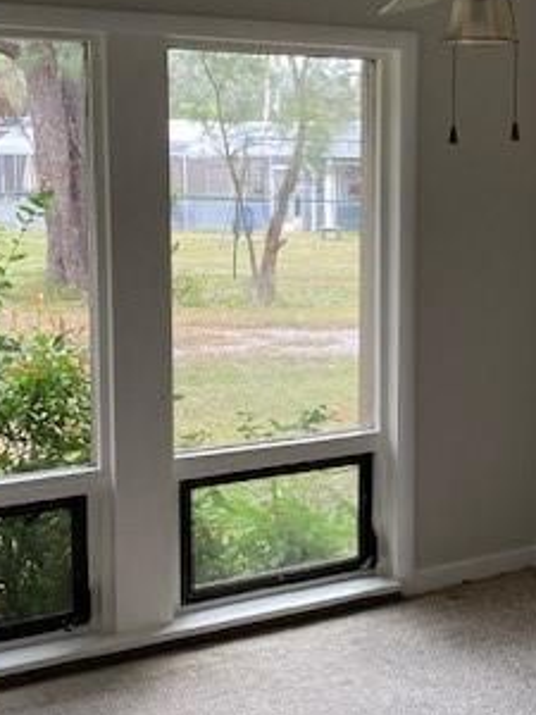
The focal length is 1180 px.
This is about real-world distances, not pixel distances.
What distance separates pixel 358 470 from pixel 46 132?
5.46 ft

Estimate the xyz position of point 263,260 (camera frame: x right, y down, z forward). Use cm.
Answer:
(-1, -34, 411)

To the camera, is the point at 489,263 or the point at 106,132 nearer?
the point at 106,132

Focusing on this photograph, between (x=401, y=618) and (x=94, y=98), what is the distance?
207 cm

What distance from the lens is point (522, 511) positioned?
15.3 feet

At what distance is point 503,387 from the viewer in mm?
4522

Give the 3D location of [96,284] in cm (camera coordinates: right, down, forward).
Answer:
(-55, -24, 385)

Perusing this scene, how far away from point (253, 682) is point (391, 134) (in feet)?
6.28

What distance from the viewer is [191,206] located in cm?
396

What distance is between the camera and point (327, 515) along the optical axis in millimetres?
4408

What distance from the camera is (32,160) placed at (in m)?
3.74

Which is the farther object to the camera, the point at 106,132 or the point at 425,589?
the point at 425,589

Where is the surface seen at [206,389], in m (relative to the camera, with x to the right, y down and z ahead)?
(-0.21, 0.11, 4.10)

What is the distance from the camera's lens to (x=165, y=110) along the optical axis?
12.5 ft

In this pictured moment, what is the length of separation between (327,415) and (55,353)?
3.35ft

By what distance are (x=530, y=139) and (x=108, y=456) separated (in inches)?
77.5

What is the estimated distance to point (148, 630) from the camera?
402 centimetres

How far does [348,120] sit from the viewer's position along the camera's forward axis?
164 inches

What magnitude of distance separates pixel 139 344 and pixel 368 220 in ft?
3.18

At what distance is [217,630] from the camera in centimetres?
407
